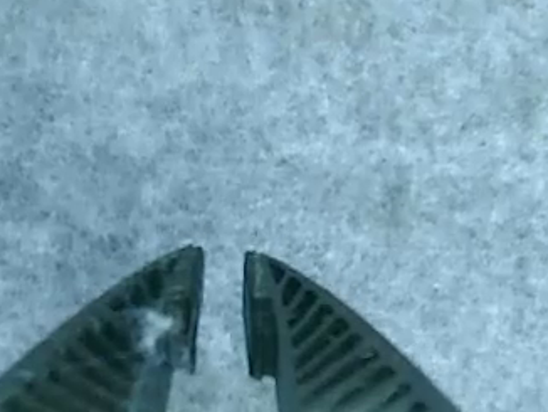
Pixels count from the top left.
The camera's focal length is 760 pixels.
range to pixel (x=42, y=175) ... 135 millimetres
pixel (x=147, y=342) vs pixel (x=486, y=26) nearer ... pixel (x=147, y=342)
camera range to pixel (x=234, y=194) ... 137 millimetres
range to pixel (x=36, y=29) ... 135 millimetres
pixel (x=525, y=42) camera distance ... 142 millimetres
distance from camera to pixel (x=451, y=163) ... 140 millimetres
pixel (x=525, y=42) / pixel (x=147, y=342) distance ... 90 millimetres
